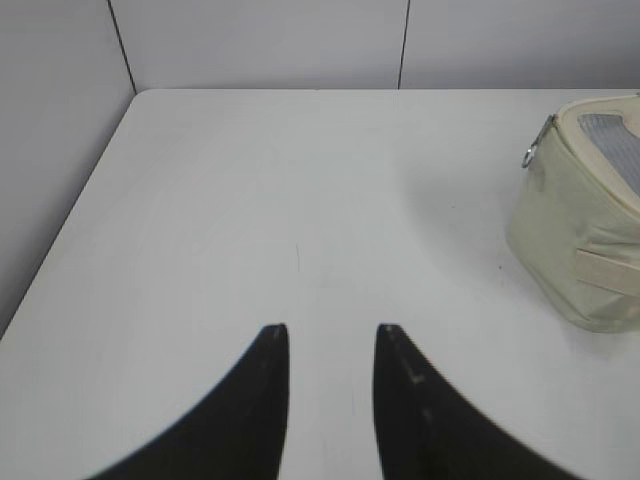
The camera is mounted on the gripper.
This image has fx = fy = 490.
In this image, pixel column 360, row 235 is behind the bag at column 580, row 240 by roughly 13 centimeters.
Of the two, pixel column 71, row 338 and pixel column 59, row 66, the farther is pixel column 59, row 66.
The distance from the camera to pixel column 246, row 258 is 46 centimeters.
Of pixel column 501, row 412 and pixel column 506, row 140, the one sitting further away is pixel column 506, row 140.
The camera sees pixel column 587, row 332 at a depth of 41 centimeters.
